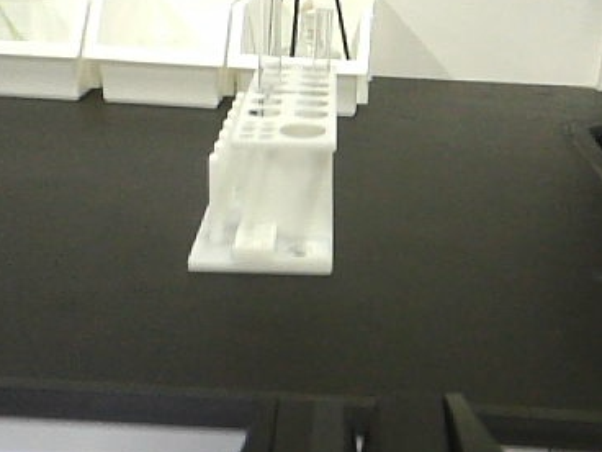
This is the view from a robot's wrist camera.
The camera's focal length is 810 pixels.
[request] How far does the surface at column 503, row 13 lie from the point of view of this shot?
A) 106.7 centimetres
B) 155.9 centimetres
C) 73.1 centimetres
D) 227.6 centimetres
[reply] A
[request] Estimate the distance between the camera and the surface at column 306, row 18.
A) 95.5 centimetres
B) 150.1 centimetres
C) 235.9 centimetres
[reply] A
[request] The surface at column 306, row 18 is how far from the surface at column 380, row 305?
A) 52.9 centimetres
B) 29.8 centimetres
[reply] A
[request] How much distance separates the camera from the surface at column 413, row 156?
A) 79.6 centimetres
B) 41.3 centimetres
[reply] A
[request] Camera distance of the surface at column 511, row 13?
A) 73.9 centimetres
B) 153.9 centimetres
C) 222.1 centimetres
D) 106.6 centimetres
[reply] D
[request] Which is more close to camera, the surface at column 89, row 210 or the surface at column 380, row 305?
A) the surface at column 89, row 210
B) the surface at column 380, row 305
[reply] B
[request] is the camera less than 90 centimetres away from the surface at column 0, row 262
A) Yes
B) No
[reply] A
